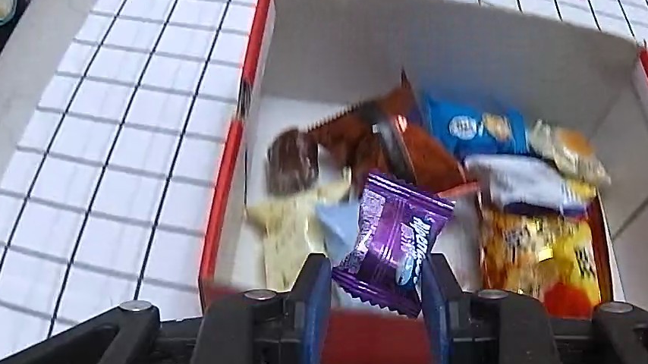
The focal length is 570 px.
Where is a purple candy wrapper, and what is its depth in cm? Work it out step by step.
Pixel: (404, 221)
Edge pixels: (371, 303), (414, 189)
Apparent size = sqrt((414 - 371)^2 + (303 - 189)^2) = 122 px
True size: about 3.7 cm
Depth = focal length * true size / apparent size = 570 * 3.7 / 122 = 17.3 cm
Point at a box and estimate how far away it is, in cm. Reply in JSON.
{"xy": [328, 45], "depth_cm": 38.7}
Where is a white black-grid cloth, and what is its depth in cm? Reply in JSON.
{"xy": [96, 214], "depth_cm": 33.3}
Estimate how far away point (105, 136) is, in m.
0.37
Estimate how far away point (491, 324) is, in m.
0.10
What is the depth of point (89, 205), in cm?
33.5
